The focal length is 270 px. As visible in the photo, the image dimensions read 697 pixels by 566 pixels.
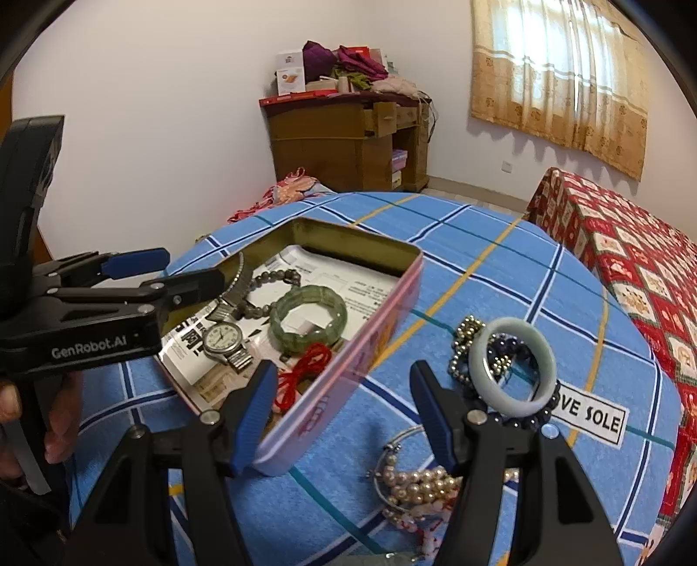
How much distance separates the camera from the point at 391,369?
0.593 feet

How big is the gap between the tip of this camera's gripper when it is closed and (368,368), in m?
0.053

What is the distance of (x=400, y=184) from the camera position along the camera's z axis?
5.981 feet

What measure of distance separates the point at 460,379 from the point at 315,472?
112 millimetres

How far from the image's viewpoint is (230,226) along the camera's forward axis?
0.353m

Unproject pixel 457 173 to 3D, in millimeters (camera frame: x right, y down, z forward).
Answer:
(966, -1020, 1874)

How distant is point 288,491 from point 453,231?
0.315 meters

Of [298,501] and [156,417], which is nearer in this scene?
[298,501]

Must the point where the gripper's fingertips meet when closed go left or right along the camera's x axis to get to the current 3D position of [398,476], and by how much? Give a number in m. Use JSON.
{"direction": "right", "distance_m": 0.029}

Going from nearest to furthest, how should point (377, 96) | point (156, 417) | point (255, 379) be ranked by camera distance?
point (255, 379)
point (156, 417)
point (377, 96)

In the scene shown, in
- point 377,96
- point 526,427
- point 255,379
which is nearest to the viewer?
point 255,379

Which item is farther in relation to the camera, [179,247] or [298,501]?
[179,247]

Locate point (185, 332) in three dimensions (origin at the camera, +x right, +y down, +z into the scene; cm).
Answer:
(-13.5, 3.1, 20.4)

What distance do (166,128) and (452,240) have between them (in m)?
1.136

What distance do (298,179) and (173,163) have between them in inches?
23.22

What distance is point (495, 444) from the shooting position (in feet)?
0.192

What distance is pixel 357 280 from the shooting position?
0.252 m

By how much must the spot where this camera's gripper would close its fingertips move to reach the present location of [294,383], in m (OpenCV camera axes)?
(-0.031, 0.020, 0.039)

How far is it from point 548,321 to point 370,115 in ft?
3.643

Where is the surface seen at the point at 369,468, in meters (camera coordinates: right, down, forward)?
(0.017, 0.097, 0.129)

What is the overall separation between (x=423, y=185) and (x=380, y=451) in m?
2.170

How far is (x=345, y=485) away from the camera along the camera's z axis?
0.401ft

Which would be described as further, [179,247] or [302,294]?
[179,247]

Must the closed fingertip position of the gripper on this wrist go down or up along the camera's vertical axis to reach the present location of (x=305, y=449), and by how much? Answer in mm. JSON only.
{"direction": "down", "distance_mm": 53}

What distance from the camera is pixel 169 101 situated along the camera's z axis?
0.689 metres

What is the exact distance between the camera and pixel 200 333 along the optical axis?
0.208m

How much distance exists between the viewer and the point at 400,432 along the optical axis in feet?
0.470
